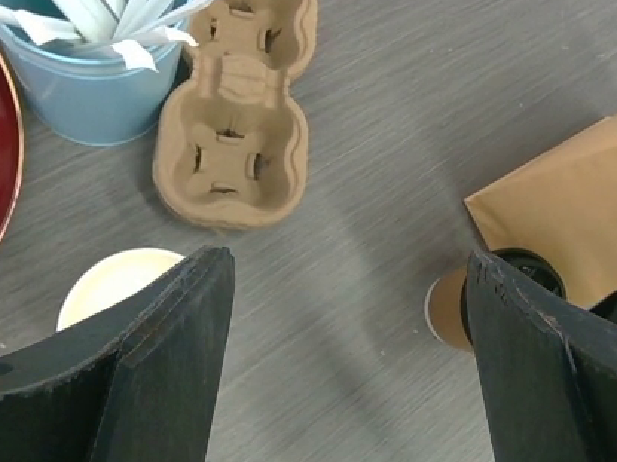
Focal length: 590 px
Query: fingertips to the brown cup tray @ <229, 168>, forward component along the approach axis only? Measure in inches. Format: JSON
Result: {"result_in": 8.5}
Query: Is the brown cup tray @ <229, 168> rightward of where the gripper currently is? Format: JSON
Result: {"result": false}
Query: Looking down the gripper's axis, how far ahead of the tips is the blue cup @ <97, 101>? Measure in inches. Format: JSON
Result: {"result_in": 7.0}
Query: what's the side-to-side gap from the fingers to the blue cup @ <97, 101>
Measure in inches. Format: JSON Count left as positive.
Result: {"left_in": 5.9}
